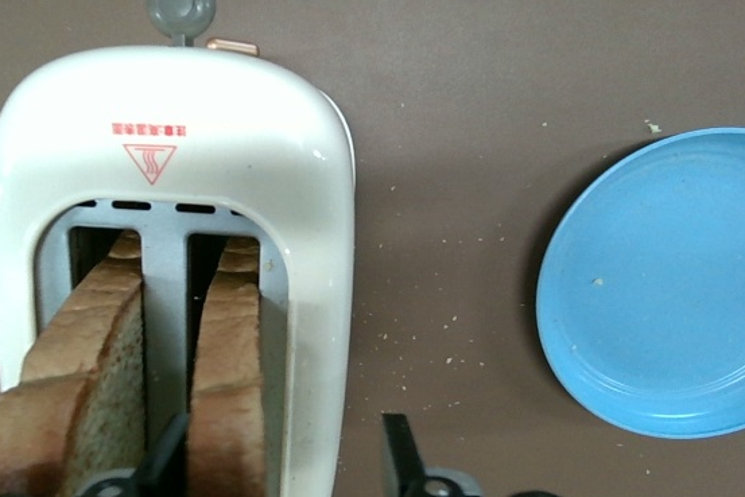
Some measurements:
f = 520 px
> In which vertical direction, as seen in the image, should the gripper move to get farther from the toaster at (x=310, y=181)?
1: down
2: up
1
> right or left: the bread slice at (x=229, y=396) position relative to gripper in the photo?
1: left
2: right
1
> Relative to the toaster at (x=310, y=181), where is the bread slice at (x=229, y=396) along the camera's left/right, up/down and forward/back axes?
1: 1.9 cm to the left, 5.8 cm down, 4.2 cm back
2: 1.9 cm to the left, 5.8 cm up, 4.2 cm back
1
